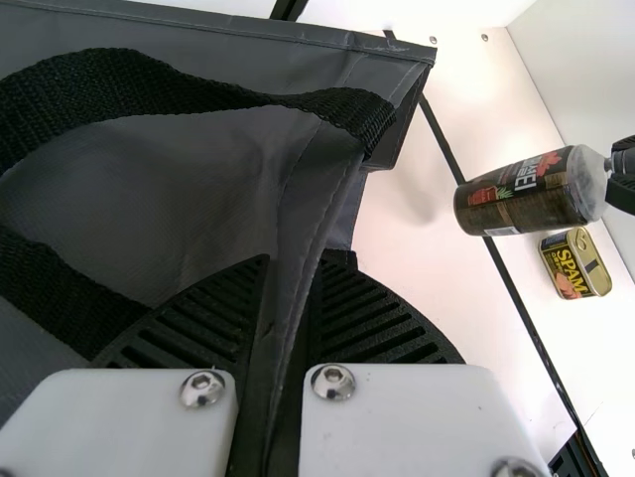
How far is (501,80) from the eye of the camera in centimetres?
65.9

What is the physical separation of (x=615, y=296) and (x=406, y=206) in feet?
1.42

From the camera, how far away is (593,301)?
60.0 centimetres

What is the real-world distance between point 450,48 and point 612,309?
19.46 inches

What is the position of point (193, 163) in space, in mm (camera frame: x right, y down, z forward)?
(-78, -44, 245)

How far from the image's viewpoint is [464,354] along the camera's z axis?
456 mm

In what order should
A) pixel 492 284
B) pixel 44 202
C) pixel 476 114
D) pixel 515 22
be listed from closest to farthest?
1. pixel 44 202
2. pixel 492 284
3. pixel 476 114
4. pixel 515 22

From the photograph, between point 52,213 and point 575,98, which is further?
point 575,98

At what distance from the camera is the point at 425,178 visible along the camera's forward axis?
50.8 centimetres

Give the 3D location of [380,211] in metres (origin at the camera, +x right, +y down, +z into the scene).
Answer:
(0.074, -0.025, 0.458)

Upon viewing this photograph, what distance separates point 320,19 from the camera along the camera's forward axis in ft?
1.55

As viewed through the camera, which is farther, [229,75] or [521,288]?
[521,288]

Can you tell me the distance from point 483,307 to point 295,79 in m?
0.40

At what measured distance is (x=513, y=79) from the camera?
677 millimetres

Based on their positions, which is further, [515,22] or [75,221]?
[515,22]

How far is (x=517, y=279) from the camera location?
1.753 feet

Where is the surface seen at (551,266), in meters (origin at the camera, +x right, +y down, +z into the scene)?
(0.342, 0.050, 0.563)

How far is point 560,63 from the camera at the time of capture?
2.172ft

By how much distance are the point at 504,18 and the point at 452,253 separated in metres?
0.48

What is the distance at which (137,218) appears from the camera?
0.22 m

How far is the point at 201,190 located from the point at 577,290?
0.54 meters

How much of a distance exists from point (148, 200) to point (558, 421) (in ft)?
1.81

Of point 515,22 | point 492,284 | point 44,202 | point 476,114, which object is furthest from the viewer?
point 515,22
